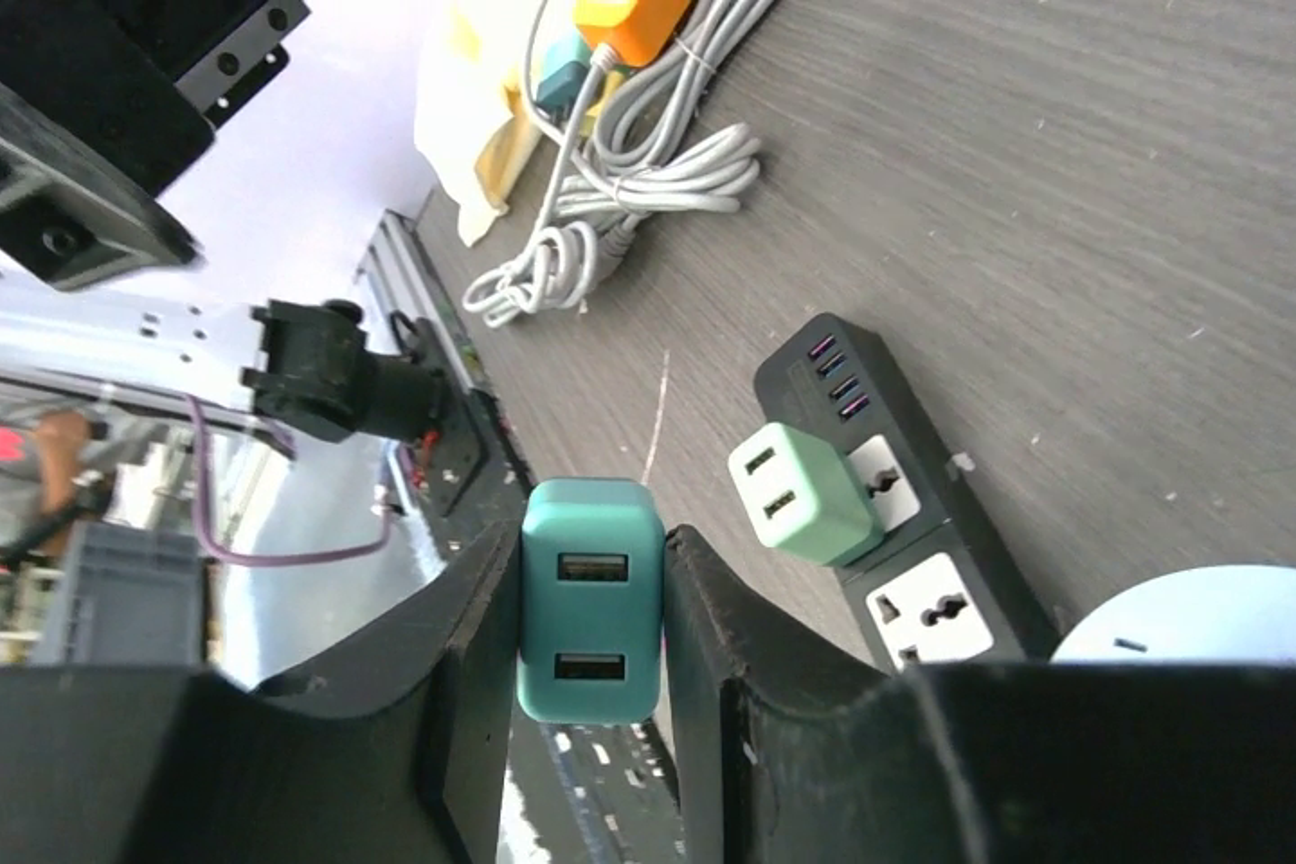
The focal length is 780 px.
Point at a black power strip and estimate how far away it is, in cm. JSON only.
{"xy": [942, 575], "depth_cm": 25.4}
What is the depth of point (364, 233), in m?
0.850
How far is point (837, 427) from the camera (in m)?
0.297
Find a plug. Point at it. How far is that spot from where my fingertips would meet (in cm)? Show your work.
Where the fingertips would meet: at (590, 536), depth ≈ 14.9 cm
Plug: at (814, 517), depth ≈ 24.5 cm
Ahead = object depth - fingertip depth = 24.5 - 14.9 = 9.6 cm
Right of the fingertips ≈ 6.8 cm
Down from the fingertips ≈ 0.6 cm
Straight-line distance = sqrt(ahead^2 + right^2 + down^2) = sqrt(9.6^2 + 6.8^2 + 0.6^2) = 11.8 cm
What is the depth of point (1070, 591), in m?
0.250
